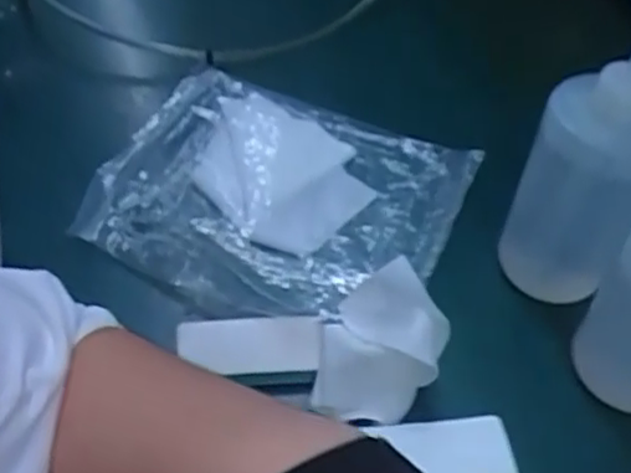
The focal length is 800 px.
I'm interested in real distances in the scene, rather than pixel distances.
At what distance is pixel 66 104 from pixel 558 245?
40.7 cm

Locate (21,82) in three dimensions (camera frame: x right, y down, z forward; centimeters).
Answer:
(-24.3, -12.7, 66.6)

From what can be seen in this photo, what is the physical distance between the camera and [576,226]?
495 millimetres

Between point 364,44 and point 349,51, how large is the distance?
1.8 centimetres

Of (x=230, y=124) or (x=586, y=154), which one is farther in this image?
(x=230, y=124)

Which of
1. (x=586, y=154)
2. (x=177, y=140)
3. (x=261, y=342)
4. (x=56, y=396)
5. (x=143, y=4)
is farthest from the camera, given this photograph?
(x=143, y=4)

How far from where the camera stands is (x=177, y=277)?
0.522 m

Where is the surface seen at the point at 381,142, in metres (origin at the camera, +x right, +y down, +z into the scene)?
(0.051, -0.072, 0.616)

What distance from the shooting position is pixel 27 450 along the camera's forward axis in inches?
13.28

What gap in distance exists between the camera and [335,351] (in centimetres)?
47.5

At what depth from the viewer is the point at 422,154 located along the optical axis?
60.3 cm

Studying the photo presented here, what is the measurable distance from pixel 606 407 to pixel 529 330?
6.6cm

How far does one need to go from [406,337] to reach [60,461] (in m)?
0.194

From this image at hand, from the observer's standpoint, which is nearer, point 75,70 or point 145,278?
point 145,278

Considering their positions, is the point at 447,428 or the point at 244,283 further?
the point at 244,283

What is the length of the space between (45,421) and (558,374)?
316 millimetres

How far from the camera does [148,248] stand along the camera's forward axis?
0.529 meters

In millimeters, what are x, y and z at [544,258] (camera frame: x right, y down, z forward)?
(149, 15, 523)

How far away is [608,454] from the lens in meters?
0.493

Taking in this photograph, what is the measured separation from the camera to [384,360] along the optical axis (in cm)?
45.7

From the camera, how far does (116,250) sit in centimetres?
53.5

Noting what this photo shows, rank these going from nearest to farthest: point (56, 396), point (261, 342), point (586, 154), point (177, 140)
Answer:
point (56, 396) < point (586, 154) < point (261, 342) < point (177, 140)

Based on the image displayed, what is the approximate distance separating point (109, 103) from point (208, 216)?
16.4cm
